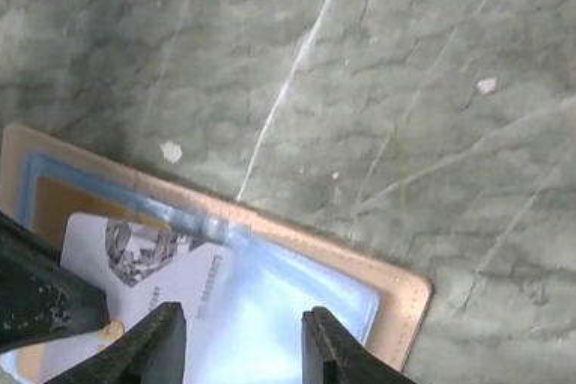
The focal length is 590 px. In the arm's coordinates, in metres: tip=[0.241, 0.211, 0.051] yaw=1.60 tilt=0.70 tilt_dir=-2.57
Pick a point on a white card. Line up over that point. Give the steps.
White card: at (157, 271)
Where the gripper would land: (307, 263)
Error right in the image ≈ -0.049 m
Error up in the image ≈ -0.007 m
Image right, in the arm's axes = (cos(yaw), sin(yaw)) = (cos(1.60), sin(1.60)) = (-0.029, 1.000)
Image up, in the arm's axes = (-sin(yaw), cos(yaw)) = (-1.000, -0.029)
Move = error right × image right + error up × image up = -0.049 × (-0.029, 1.000) + (-0.007) × (-1.000, -0.029) = (0.008, -0.049) m
New position = tip + move = (0.241, 0.211) + (0.008, -0.049) = (0.249, 0.162) m
Distance to move = √(0.008² + (-0.049)²) = 0.050 m
Lined up before moving (within 0.02 m)? 0.050 ≥ 0.02, so no
